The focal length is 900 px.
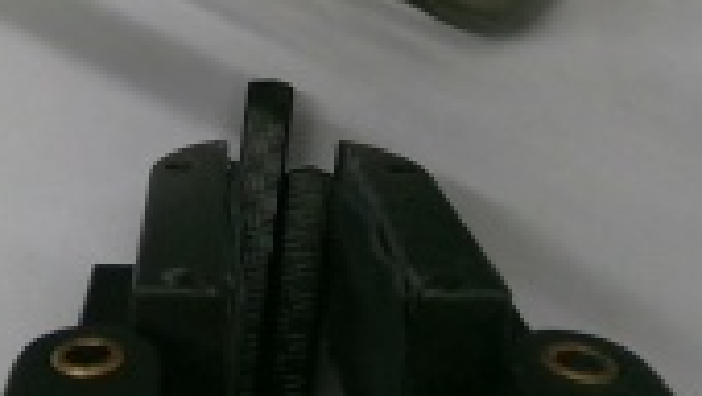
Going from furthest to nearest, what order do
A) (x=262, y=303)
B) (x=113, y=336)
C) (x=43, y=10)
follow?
(x=43, y=10) → (x=262, y=303) → (x=113, y=336)

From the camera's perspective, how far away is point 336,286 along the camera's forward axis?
9.1cm

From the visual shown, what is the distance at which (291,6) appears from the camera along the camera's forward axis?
0.125 metres

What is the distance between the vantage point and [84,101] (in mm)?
116

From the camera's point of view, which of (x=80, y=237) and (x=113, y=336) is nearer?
(x=113, y=336)

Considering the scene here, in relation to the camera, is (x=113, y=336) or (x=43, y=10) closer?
(x=113, y=336)

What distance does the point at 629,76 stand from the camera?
0.130 meters

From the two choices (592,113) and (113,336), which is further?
(592,113)

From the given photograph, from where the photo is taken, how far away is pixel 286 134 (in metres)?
0.104

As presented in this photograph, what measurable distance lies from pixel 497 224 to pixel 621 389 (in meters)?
0.051

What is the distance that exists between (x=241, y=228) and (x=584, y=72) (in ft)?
0.199

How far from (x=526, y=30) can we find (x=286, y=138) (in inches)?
1.81

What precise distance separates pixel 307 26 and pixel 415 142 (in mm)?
22

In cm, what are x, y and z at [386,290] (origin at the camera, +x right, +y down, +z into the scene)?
(0.3, 0.8, 7.7)

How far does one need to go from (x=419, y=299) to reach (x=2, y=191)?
64 mm

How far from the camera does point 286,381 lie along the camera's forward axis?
89 mm

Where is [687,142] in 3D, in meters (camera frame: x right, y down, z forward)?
(0.044, -0.008, 0.129)

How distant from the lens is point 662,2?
13.5 cm

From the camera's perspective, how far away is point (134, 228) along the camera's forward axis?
112 mm

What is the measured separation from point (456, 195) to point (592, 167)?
1.9cm

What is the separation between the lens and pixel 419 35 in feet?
0.417

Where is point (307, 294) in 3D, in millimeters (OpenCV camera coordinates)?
(-5, 10, 92)

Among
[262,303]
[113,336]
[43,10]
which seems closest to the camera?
[113,336]
